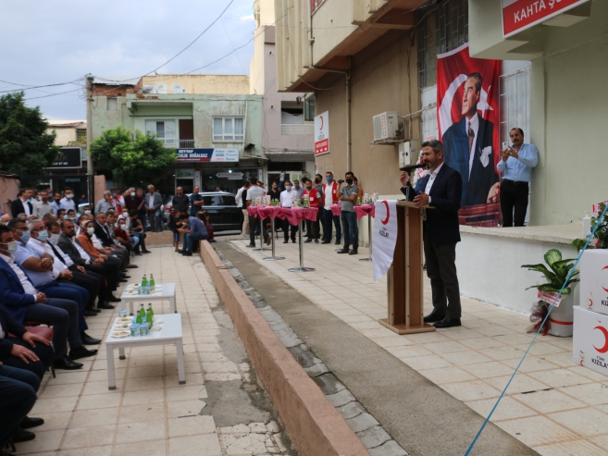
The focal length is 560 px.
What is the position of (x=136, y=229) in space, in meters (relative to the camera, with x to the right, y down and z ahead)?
(-4.85, 0.05, 16.22)

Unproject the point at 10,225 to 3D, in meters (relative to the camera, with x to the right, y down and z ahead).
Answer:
(-3.27, -0.03, 6.25)

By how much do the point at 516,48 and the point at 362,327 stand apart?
14.0 ft

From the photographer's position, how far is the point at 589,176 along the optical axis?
6.76 meters

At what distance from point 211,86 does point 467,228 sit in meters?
37.1

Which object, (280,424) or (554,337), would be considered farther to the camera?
(554,337)

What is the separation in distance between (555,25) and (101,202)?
42.7 ft

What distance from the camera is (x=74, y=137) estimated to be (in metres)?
45.2

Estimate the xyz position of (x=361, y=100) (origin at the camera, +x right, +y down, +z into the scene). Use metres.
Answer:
(1.49, -3.32, 14.57)

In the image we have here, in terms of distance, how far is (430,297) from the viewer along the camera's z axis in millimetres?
7467

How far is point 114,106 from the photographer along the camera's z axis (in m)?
33.8

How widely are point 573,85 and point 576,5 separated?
5.58 feet

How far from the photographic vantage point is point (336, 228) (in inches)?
578

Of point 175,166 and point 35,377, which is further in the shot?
point 175,166

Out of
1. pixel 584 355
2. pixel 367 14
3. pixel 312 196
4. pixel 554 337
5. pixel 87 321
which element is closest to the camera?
pixel 584 355

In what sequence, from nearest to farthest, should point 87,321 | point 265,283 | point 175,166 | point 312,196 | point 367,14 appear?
point 87,321 → point 265,283 → point 367,14 → point 312,196 → point 175,166

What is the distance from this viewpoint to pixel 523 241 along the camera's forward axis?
20.4 feet

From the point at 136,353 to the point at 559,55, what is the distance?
6287mm

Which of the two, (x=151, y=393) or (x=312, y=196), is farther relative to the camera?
(x=312, y=196)

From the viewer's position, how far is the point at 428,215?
566 cm

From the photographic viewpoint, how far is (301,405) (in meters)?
3.61

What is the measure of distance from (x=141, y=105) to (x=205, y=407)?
104ft

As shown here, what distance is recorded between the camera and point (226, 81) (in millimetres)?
42036
